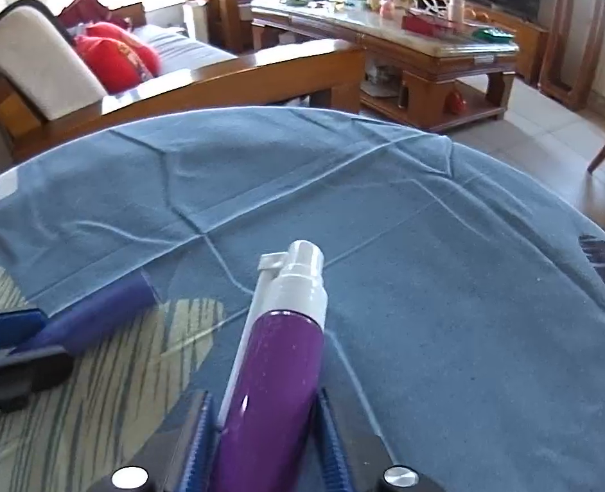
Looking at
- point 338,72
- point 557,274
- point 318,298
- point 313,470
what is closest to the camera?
point 313,470

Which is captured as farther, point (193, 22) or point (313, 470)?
point (193, 22)

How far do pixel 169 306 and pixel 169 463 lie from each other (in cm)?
8.6

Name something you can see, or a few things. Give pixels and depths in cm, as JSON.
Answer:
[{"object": "purple spray bottle", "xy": [277, 367], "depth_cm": 10.9}, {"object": "coffee table", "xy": [392, 40], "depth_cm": 150.6}, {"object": "bar", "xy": [103, 316], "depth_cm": 14.1}]

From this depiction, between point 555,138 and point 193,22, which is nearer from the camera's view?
point 555,138

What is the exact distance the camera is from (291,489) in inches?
3.57

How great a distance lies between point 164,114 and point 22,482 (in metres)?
0.773

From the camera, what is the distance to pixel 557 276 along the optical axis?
0.529ft

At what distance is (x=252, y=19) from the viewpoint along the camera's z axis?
7.967 ft

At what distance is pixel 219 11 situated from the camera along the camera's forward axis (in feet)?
8.111

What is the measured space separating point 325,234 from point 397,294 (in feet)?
0.145

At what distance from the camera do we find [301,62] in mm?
878

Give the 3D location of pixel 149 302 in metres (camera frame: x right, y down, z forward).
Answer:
(-0.061, 0.022, 0.151)

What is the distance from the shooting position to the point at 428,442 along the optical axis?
11.4cm

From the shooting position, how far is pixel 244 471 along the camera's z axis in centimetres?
8.9

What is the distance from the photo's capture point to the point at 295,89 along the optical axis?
2.986 ft

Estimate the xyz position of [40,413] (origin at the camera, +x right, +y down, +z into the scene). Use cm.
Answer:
(-9.9, 6.0, 11.7)

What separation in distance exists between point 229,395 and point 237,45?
2.816 m
